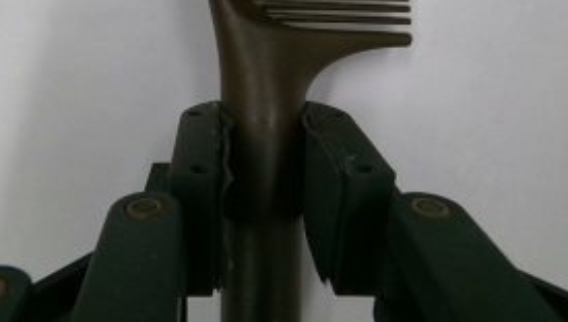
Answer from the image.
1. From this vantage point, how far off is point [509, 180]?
11.9 centimetres
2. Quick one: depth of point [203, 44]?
11.0 centimetres
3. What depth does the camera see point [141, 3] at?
10.8 centimetres
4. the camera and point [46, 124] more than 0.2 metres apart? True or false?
false
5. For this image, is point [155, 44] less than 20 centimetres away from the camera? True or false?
true
